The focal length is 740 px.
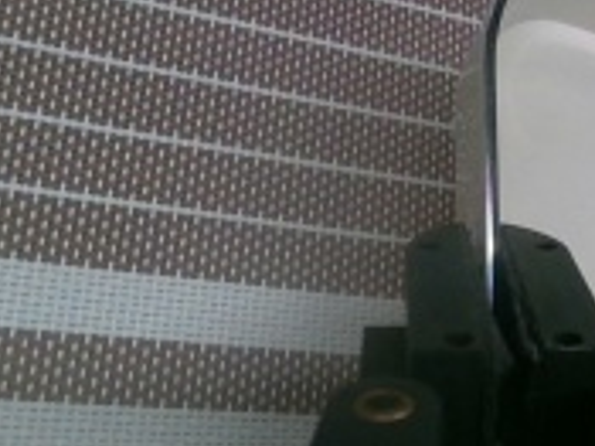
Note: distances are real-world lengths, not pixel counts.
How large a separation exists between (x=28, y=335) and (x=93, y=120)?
38 mm

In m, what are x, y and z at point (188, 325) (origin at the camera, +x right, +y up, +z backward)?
(-0.018, -0.018, -0.134)

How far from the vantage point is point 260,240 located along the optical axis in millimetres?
140

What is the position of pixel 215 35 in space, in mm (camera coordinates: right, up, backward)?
(-15, 35, -145)

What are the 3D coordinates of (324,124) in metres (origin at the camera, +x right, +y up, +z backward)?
(0.006, 0.019, -0.147)

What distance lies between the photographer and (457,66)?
0.514 ft

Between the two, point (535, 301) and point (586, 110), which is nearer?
point (535, 301)

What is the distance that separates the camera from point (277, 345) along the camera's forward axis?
0.137m

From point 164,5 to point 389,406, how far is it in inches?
3.89

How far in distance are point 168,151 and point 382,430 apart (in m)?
0.084

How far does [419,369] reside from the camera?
0.254 feet

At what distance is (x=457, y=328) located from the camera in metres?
0.080

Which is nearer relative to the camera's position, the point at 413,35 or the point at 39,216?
the point at 39,216

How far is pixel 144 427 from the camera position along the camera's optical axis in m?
0.129

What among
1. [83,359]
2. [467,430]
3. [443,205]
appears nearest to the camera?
[467,430]

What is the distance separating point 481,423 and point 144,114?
88 millimetres

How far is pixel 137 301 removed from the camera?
13.2cm

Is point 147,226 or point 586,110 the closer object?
point 147,226

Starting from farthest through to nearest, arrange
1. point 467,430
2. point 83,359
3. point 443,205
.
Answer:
1. point 443,205
2. point 83,359
3. point 467,430

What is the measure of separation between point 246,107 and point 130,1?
0.028m

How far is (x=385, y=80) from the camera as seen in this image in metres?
0.152

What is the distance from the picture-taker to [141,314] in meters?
0.132
